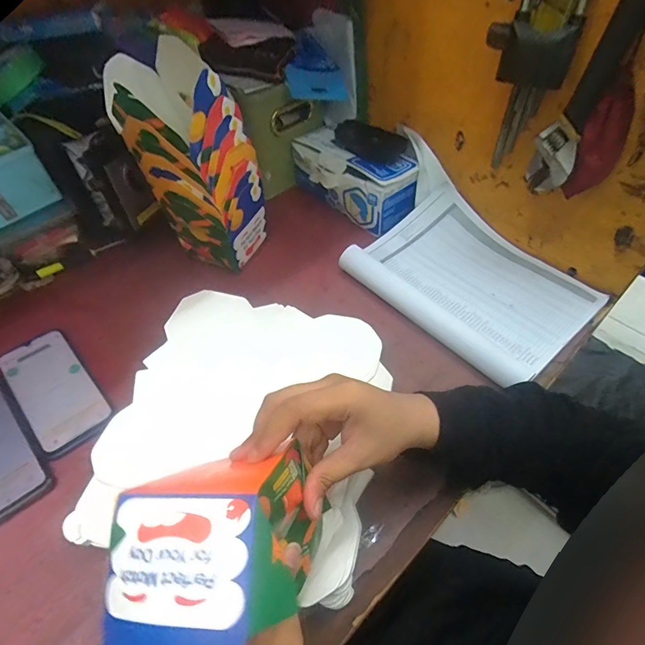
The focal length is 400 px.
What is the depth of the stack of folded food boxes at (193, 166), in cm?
50.9
